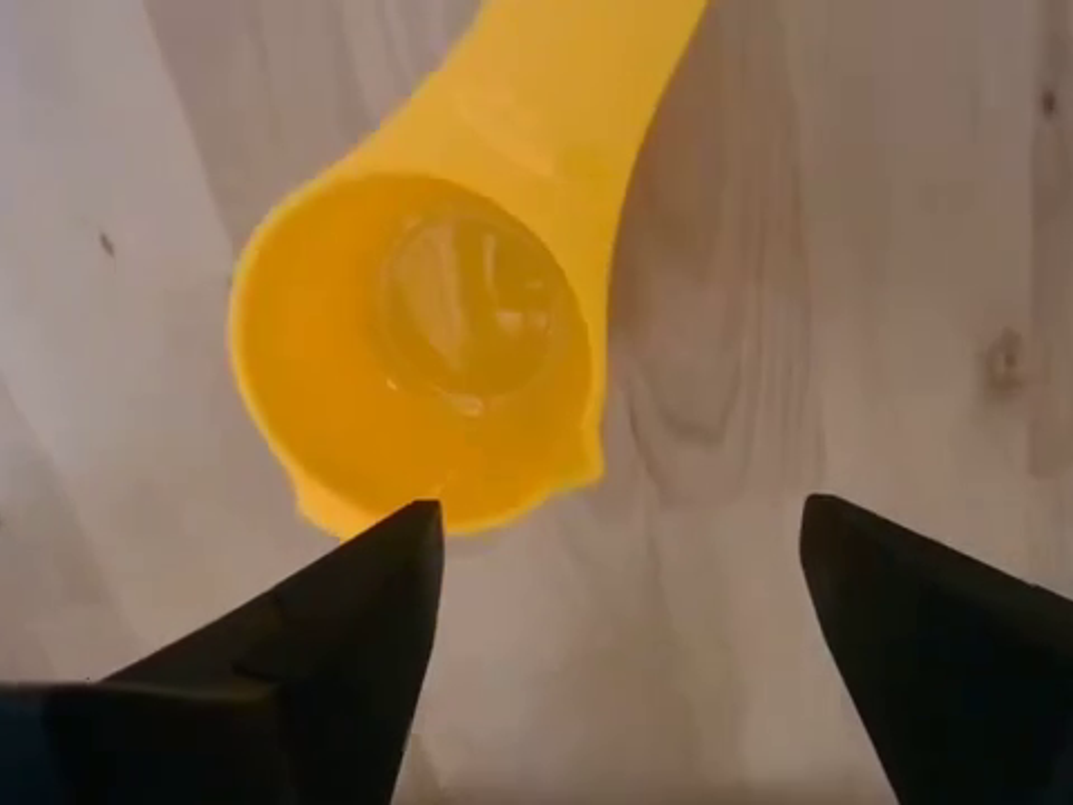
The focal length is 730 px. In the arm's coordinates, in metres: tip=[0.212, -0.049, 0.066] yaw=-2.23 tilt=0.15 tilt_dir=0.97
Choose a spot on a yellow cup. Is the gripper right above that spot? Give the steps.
Yellow cup: pixel (425, 349)
Where the gripper would land: (647, 380)
Error right in the image ≈ -0.054 m
Error up in the image ≈ 0.009 m
Image right, in the arm's axes = (cos(yaw), sin(yaw)) = (cos(-2.23), sin(-2.23)) = (-0.612, -0.790)
Image up, in the arm's axes = (-sin(yaw), cos(yaw)) = (0.790, -0.612)
Move = error right · image right + error up · image up = -0.054 · (-0.612, -0.790) + 0.009 · (0.790, -0.612) = (0.040, 0.037) m
Goal = tip + move = (0.212, -0.049) + (0.040, 0.037) = (0.252, -0.012) m
Length of the move = √(0.040² + 0.037²) = 0.054 m
Lined up (within 0.02 m)? 0.054 ≥ 0.02, so no
